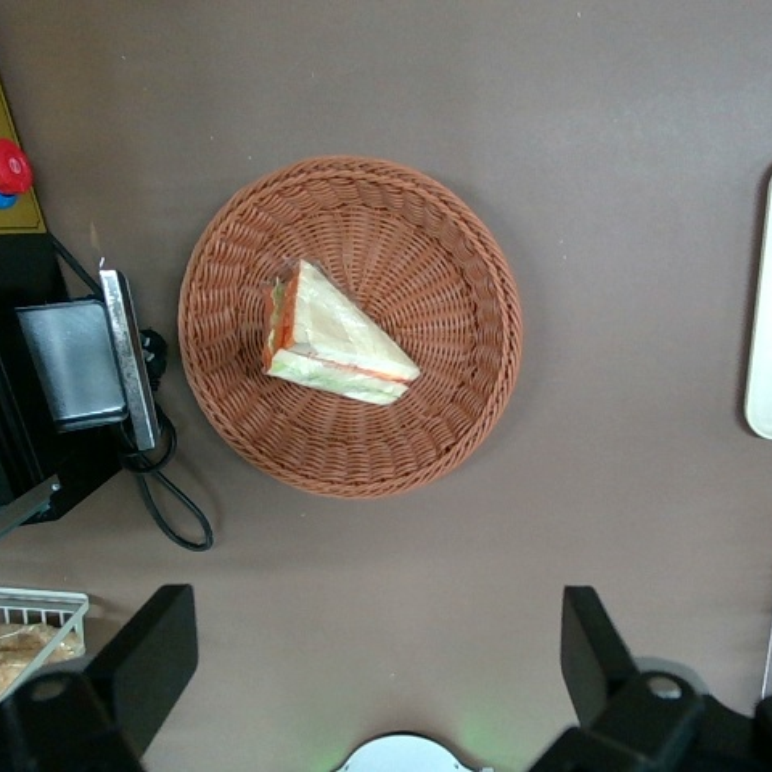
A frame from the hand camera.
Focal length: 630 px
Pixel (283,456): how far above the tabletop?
4.1 centimetres
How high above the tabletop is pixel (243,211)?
4.8 centimetres
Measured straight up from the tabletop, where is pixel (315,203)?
2.4 centimetres
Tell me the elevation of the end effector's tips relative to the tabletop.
43.3 centimetres
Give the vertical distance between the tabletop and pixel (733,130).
0.0 centimetres
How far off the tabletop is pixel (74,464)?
8.2 centimetres
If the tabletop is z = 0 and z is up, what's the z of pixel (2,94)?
1.8 centimetres
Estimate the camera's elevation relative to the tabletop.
57.6 centimetres
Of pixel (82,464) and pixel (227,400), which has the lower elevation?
Pixel (227,400)
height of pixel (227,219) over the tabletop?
5.5 centimetres
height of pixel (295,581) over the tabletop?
0.0 centimetres
